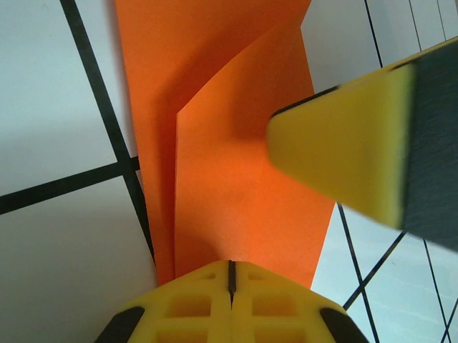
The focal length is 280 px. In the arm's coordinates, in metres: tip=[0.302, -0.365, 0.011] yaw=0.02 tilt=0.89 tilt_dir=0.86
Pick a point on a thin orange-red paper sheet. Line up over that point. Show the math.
Thin orange-red paper sheet: at (213, 66)
Spot straight below the gripper: (223, 274)
Gap right in the image ≈ -0.006 m
Gap up in the image ≈ 0.073 m
Image right, in the arm's axes = (cos(yaw), sin(yaw)) = (cos(0.02), sin(0.02)) = (1.000, 0.020)
Image up, in the arm's axes = (-sin(yaw), cos(yaw)) = (-0.020, 1.000)
Move = gap right × image right + gap up × image up = -0.006 × (1.000, 0.020) + 0.073 × (-0.020, 1.000) = (-0.007, 0.073) m
New position = tip + move = (0.302, -0.365) + (-0.007, 0.073) = (0.295, -0.292) m
Length of the move = √((-0.007)² + 0.073²) = 0.073 m
Lined up before the move (within 0.02 m)? 0.073 ≥ 0.02, so no
